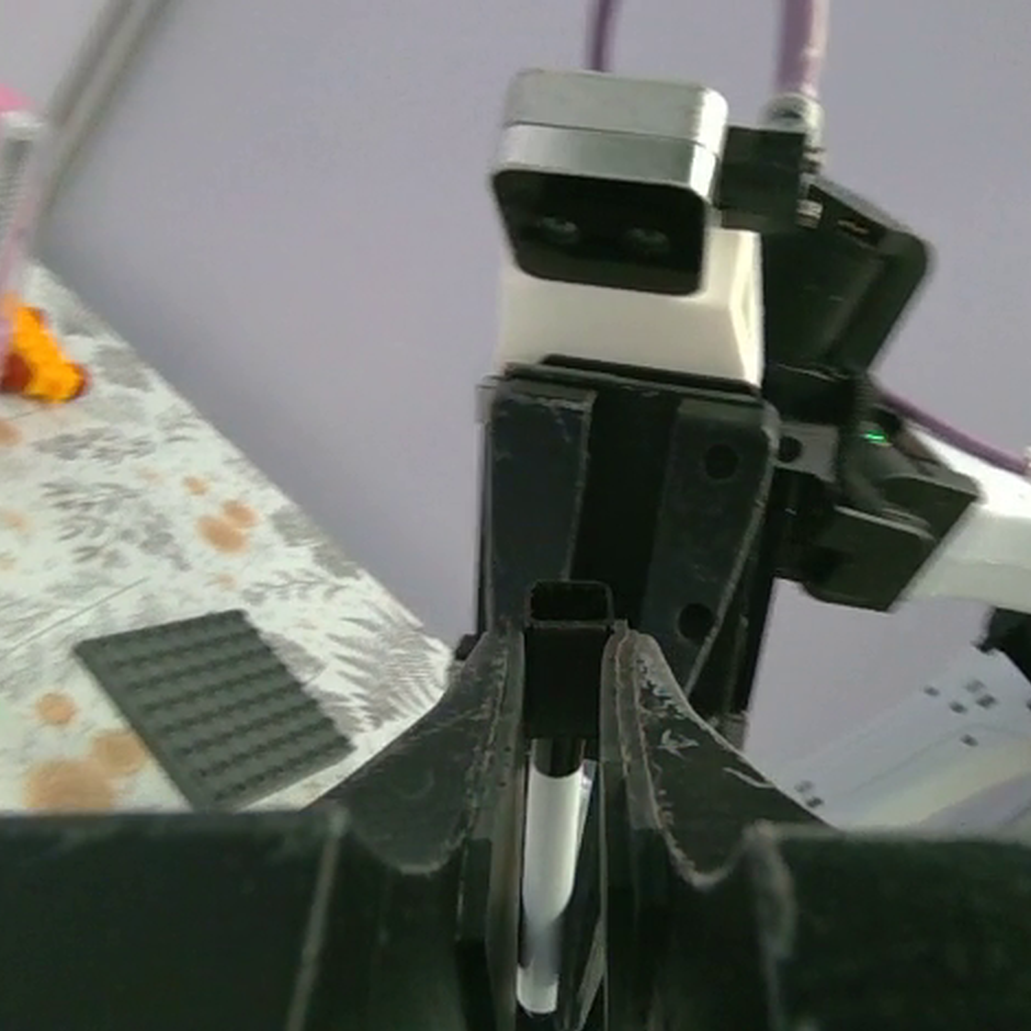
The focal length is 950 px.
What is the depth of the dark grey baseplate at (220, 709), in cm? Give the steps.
True size ~ 12.8 cm
Opposite edges: (156, 626), (283, 789)
Size in the image = sqrt((283 - 156)**2 + (789 - 626)**2) = 207 px
Depth = focal length * true size / size in the image = 950 * 12.8 / 207 = 58.7 cm
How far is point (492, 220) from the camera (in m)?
0.780
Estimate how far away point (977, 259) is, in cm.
71.1
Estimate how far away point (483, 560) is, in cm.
20.0
